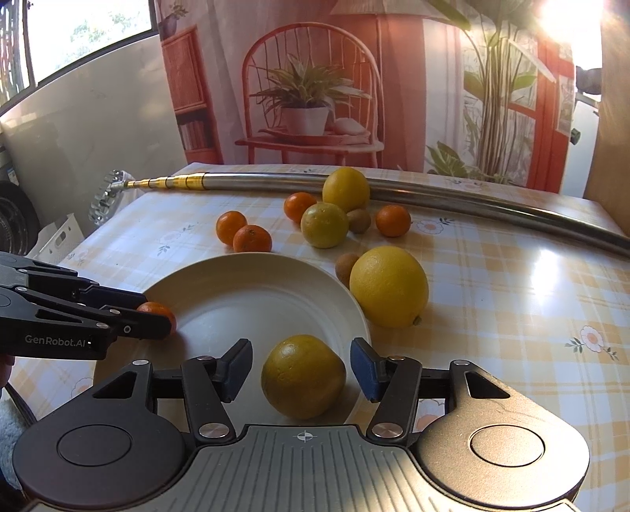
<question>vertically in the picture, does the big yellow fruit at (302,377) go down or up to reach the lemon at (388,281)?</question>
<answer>up</answer>
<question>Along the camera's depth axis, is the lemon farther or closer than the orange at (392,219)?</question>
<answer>closer</answer>
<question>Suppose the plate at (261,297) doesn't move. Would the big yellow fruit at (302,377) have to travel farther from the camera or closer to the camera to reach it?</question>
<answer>farther</answer>
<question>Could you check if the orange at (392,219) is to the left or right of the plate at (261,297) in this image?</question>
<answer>right</answer>
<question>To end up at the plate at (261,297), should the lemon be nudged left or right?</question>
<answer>left</answer>
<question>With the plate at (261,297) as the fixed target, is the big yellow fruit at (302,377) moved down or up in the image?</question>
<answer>up</answer>
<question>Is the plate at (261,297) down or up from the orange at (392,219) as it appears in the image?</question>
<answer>down</answer>
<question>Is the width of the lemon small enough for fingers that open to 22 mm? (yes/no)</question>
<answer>No.</answer>
